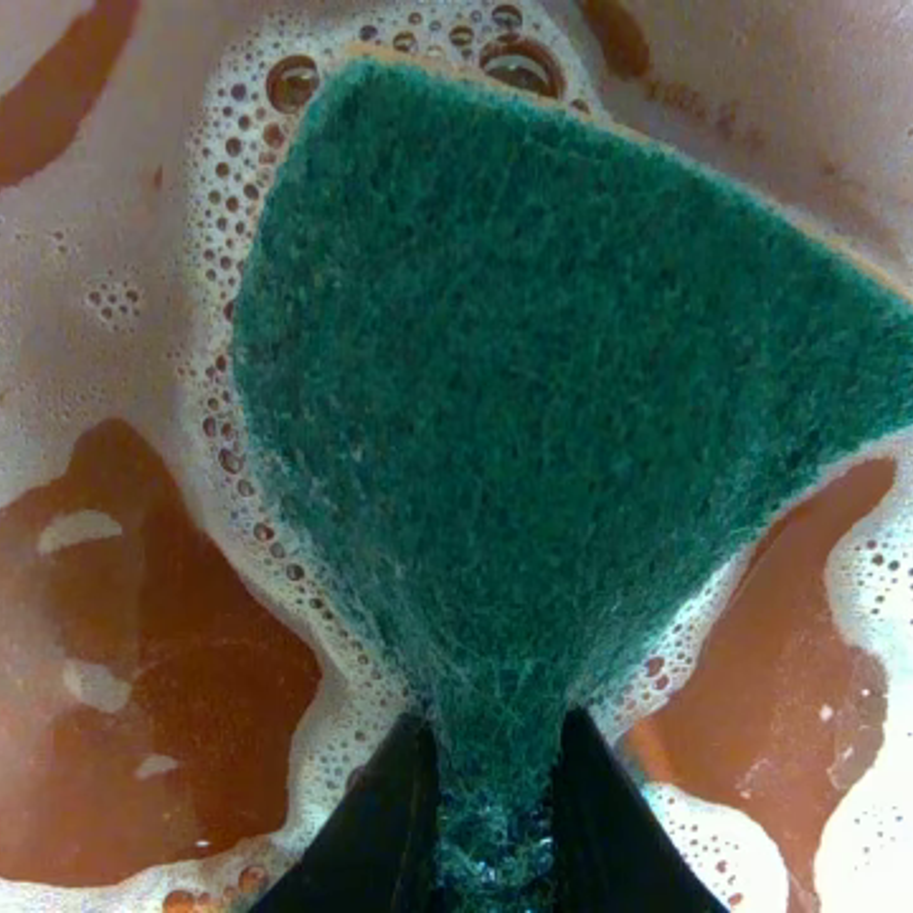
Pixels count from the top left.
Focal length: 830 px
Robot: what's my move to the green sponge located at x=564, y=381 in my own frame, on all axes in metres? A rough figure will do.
0.01 m to the right, then 0.04 m up, then 0.01 m forward
